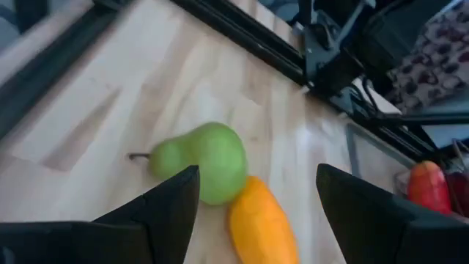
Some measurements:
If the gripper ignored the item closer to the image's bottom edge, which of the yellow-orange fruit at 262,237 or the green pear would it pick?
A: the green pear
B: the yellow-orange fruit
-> A
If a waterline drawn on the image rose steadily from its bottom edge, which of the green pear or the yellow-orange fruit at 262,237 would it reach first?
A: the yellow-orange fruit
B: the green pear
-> A
